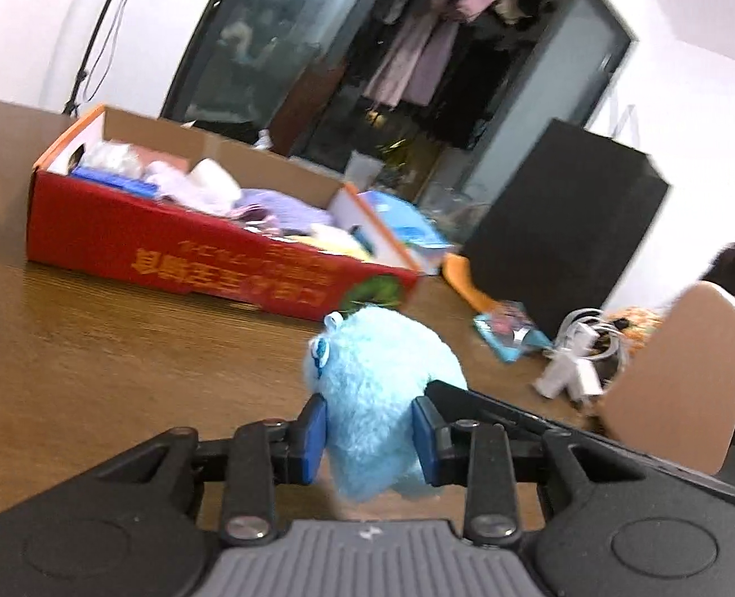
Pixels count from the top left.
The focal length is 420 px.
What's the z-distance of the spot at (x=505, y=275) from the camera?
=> 63.7 centimetres.
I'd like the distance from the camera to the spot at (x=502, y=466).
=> 8.1 centimetres.
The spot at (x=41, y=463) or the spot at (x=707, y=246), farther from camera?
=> The spot at (x=707, y=246).
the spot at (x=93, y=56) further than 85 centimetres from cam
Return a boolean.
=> True
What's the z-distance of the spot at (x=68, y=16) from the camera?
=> 110.2 centimetres.
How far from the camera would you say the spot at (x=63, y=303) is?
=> 21.9 centimetres.
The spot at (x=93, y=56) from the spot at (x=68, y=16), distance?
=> 25.2 centimetres.
